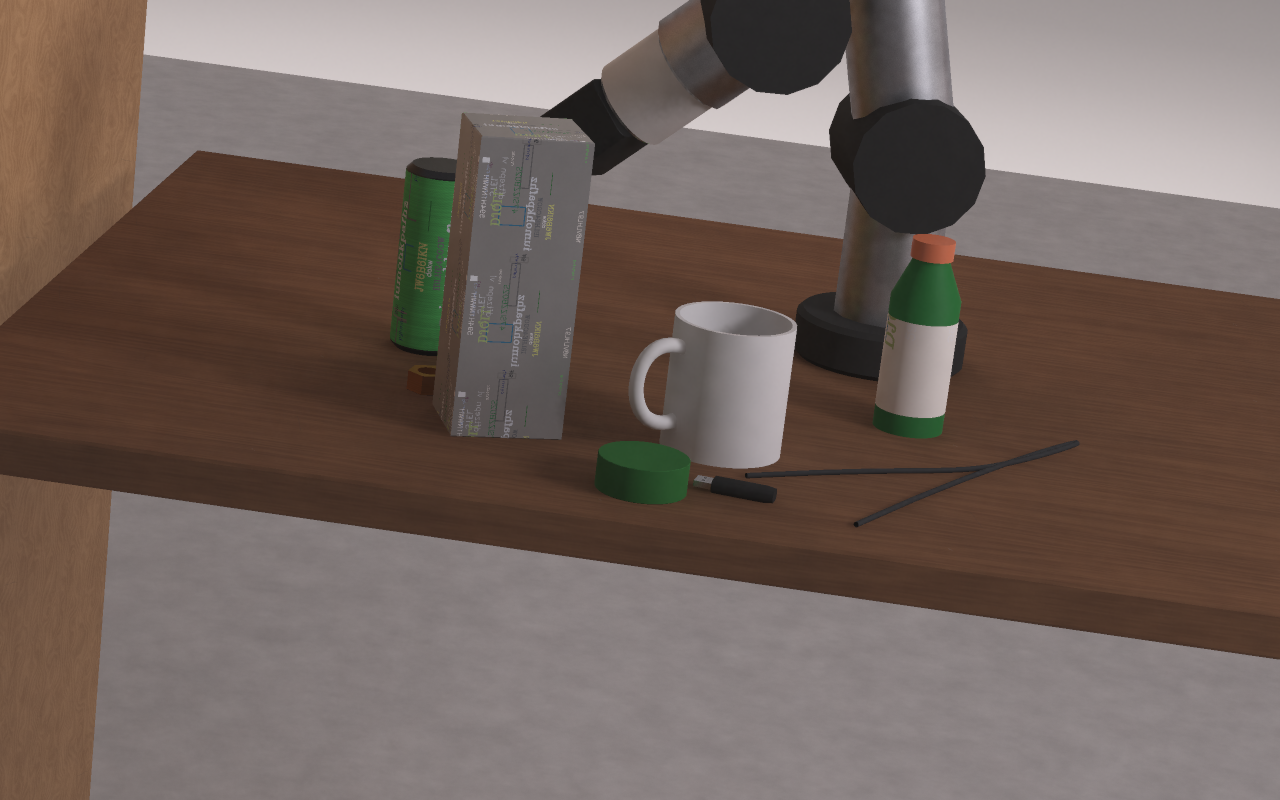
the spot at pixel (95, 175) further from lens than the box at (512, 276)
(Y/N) Y.
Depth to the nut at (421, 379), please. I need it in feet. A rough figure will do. 7
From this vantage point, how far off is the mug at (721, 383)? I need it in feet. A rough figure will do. 7
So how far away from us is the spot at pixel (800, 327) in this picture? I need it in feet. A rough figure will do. 8
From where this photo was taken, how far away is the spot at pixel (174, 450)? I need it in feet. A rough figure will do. 7
